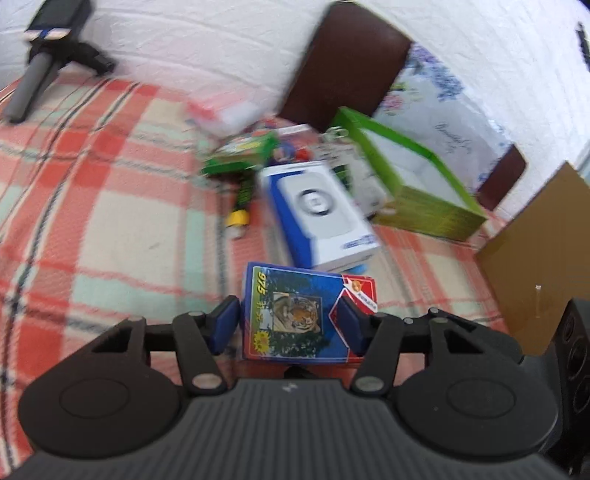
Query: I'd like the distance from the camera to the white brick wall @ (207, 44). Answer in cm.
Result: 34.4 centimeters
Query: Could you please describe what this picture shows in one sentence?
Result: A black two-fingered gripper is positioned around a blue card box with a tiger picture, on a plaid cloth with other boxes and packets in front of a white wall.
Query: Can you tell me whether the dark brown headboard @ (347, 67) or the plaid blanket @ (111, 229) is closer to the camera?
Result: The plaid blanket
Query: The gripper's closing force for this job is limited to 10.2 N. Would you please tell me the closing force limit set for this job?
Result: The closing force limit for this job is 10.2 N.
Query: I need to know: is the card box @ (302, 314) nearer the camera than the open green tray box @ (413, 177) is? Write 1 for yes and 0 for no.
Result: 1
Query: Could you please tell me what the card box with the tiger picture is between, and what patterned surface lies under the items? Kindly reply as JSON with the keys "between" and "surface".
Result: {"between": "the two gripper fingers", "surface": "plaid cloth"}
